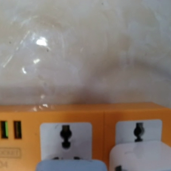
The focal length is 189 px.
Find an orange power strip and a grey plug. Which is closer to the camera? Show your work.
Orange power strip: pixel (105, 113), depth ≈ 12.1 cm
Grey plug: pixel (69, 170), depth ≈ 9.7 cm
Compare the depths: 9.7 < 12.1
Answer: grey plug
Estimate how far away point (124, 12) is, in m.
0.149
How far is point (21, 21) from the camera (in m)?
0.148
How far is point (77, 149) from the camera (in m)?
0.122
